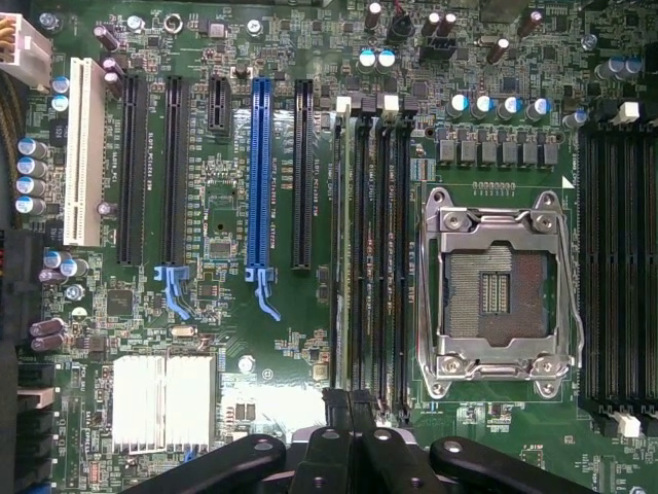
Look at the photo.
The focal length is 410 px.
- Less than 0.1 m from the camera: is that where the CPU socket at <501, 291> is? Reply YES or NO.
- NO.
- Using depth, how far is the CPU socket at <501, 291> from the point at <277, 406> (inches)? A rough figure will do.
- 5 in.
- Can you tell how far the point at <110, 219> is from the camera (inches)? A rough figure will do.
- 8 in.
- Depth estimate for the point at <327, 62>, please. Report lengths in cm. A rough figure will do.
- 20 cm.
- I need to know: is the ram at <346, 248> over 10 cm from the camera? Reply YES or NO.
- YES.
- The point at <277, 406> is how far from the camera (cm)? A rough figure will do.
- 19 cm.
